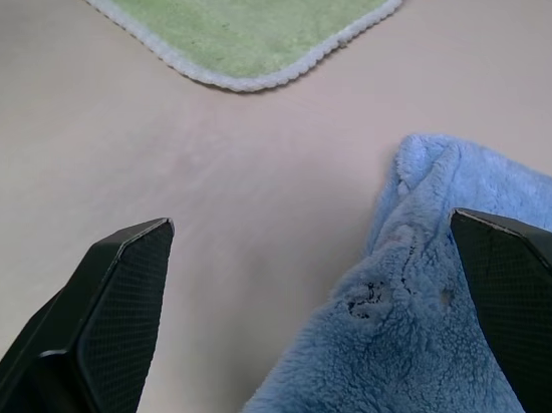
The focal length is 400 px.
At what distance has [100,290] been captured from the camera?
0.064m

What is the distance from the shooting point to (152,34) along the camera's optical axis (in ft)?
0.770

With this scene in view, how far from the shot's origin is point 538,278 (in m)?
0.070

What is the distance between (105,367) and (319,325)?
53 mm

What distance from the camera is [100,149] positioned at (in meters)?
0.178

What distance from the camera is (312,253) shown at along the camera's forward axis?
0.159 m

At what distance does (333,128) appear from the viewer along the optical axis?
204mm

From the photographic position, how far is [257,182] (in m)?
0.178

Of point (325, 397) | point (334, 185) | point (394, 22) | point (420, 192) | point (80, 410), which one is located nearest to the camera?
point (80, 410)

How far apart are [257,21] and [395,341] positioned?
0.740 feet

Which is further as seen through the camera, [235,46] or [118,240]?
[235,46]

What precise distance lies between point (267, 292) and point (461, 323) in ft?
0.222

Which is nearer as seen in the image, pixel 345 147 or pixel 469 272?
pixel 469 272

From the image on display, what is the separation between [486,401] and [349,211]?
0.091 meters

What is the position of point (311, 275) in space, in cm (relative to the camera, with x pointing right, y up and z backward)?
(1.4, -2.6, -15.3)

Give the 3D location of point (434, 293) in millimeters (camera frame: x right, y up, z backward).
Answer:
(42, -23, -106)

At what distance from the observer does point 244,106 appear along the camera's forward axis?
20.7 cm

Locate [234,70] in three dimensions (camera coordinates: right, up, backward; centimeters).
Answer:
(-2.3, 7.7, -22.3)

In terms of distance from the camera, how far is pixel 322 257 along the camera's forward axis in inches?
6.23

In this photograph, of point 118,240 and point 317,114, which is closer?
point 118,240

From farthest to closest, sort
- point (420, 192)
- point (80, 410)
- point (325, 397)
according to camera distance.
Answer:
point (420, 192) → point (325, 397) → point (80, 410)

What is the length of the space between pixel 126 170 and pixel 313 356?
4.72 inches

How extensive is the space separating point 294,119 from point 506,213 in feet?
0.361
